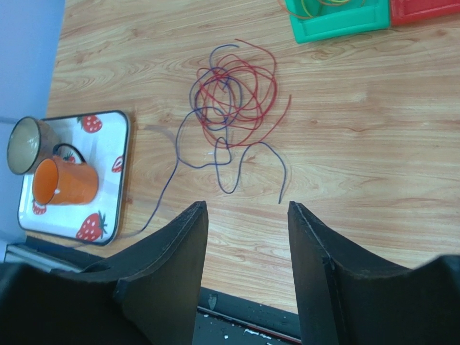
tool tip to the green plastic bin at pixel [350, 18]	33.9 cm
